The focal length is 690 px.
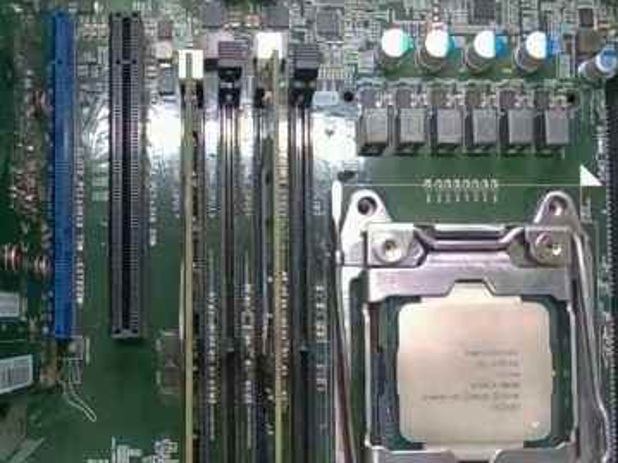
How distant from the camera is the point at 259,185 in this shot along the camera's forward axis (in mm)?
196

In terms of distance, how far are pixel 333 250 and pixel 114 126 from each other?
0.070m

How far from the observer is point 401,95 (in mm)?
206

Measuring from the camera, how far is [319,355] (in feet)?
0.629

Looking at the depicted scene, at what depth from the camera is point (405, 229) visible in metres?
0.196

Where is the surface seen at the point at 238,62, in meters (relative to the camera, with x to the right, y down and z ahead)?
(-0.019, -0.043, 0.181)

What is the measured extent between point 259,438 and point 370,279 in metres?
0.054

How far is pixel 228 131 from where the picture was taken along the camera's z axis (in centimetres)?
19.6

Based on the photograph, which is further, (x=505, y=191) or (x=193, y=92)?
(x=505, y=191)

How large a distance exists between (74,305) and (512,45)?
14.8 cm

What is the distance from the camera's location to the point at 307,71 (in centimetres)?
18.5

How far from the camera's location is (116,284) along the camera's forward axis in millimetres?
184

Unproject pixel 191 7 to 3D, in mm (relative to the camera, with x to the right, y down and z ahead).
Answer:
(-34, -65, 203)

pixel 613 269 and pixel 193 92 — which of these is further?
pixel 613 269

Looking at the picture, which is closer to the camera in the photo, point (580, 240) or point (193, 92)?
point (193, 92)

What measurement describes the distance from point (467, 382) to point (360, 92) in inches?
3.47

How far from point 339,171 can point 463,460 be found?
3.48 inches

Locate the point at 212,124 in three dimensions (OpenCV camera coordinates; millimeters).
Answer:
(-27, -30, 195)

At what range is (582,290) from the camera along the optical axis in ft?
0.658

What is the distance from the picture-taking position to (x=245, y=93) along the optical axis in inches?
7.77

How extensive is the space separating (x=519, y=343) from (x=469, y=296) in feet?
0.061
